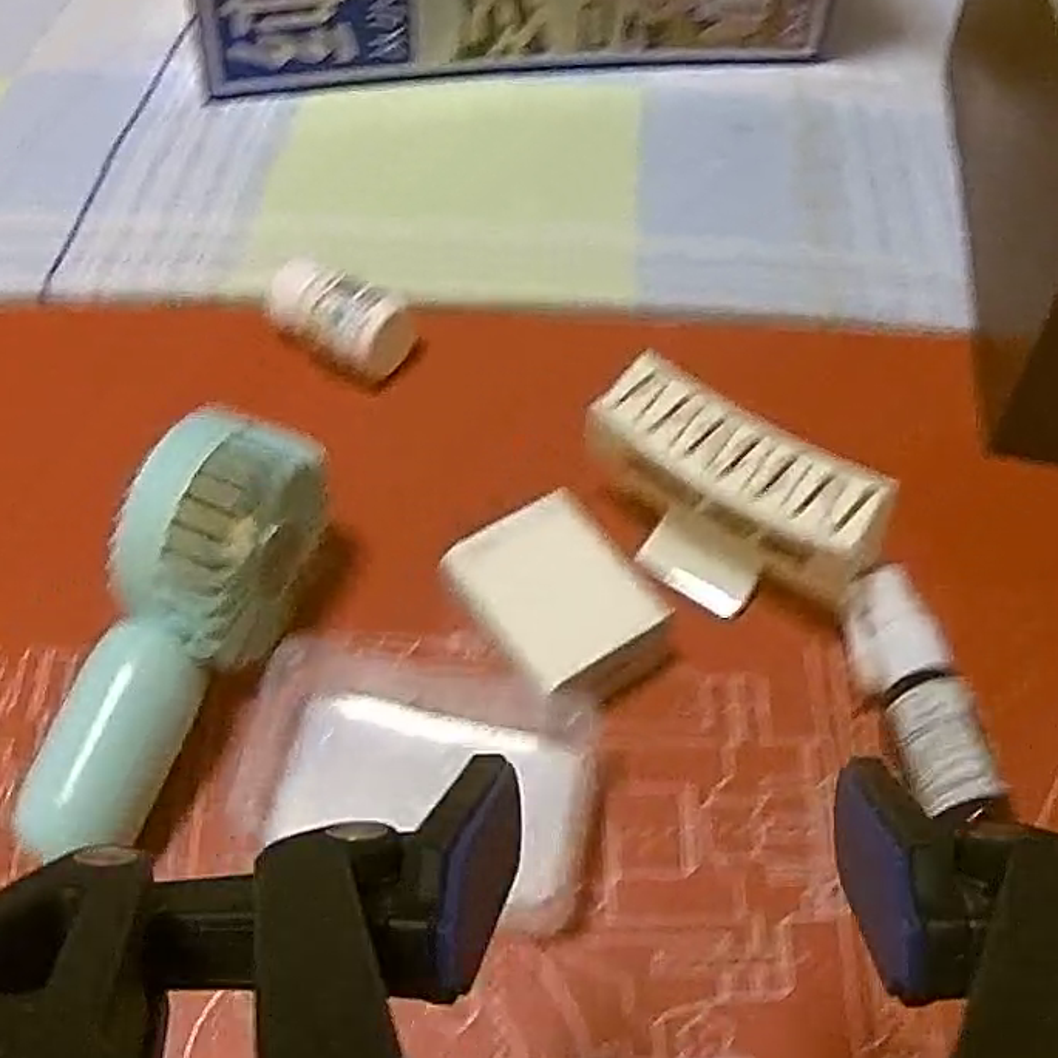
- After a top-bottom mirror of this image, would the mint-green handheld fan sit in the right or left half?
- Left
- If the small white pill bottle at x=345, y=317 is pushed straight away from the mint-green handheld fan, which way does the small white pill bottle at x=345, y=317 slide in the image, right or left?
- Right
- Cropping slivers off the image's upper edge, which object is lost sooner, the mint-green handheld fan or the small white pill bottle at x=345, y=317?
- The small white pill bottle
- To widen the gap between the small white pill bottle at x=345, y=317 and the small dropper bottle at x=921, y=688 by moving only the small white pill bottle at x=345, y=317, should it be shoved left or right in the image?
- Left
